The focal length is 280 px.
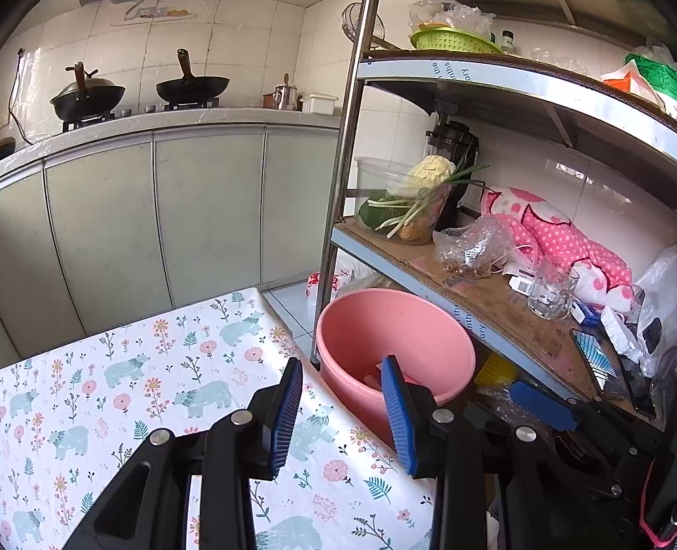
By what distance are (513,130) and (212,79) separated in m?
1.04

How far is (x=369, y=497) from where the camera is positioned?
0.18 meters

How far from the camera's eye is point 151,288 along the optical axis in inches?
34.26

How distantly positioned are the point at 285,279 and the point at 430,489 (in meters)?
1.15

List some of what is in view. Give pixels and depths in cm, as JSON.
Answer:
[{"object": "floral tablecloth", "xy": [118, 395], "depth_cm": 21.9}]

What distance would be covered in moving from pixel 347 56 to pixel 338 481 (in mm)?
1421

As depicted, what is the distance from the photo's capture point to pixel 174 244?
86.6cm

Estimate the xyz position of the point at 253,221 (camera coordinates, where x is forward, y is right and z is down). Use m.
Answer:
(1.033, -0.324, -0.210)

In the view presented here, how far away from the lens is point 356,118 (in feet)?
1.80

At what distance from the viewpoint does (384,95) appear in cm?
90.8

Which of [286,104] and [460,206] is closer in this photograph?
[460,206]

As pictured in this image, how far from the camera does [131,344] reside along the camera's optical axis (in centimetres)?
28.0

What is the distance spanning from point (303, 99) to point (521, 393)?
1.23 meters

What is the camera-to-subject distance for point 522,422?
0.45 meters

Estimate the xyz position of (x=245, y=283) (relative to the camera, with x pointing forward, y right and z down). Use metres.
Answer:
(1.146, -0.396, 0.034)

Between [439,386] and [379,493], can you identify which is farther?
[439,386]

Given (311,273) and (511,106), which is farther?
(311,273)

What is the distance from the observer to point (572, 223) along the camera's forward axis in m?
0.51
